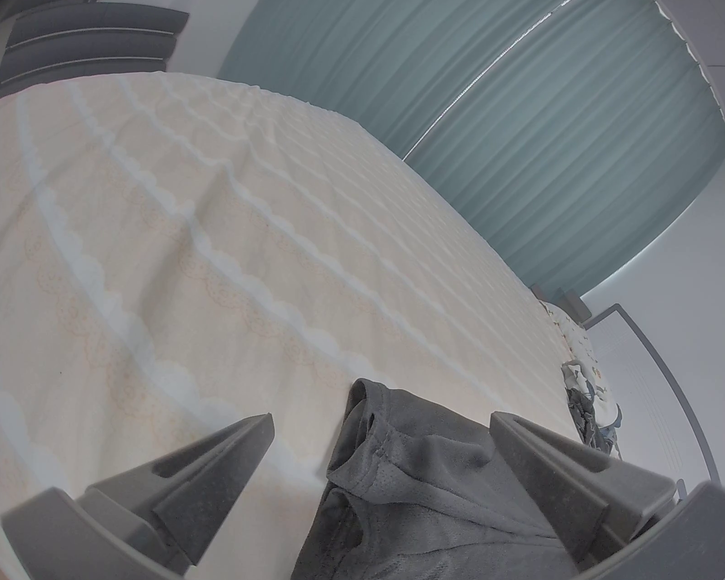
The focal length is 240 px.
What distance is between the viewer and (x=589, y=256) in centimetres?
128.2

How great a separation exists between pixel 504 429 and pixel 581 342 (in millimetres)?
1385

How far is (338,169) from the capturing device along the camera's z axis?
15.83 inches

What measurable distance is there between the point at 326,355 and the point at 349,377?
22 mm

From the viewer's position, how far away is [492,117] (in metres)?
1.115

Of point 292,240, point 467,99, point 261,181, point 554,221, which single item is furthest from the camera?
point 554,221

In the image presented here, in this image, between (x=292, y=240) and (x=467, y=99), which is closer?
(x=292, y=240)

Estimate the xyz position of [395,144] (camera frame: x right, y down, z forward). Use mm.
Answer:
(197, -938, 1377)

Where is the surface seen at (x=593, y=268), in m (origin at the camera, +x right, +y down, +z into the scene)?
(1.750, -0.189, 1.310)

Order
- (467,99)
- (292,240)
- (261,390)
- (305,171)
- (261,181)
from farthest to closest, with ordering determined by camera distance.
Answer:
(467,99) → (305,171) → (261,181) → (292,240) → (261,390)

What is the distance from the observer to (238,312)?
136mm

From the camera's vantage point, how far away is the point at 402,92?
1194mm

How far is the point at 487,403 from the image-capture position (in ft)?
0.763

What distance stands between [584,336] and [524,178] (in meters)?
1.086

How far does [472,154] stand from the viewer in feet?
4.148

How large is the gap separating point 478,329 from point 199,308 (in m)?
0.358

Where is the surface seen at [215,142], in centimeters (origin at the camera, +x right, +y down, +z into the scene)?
(-17.5, -17.5, 22.9)

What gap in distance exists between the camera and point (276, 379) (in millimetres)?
124

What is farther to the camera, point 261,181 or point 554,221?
point 554,221

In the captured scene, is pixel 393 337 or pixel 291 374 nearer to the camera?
pixel 291 374

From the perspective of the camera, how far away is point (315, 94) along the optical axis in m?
1.337

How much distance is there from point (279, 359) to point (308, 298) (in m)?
0.056

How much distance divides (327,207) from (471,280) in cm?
34.5
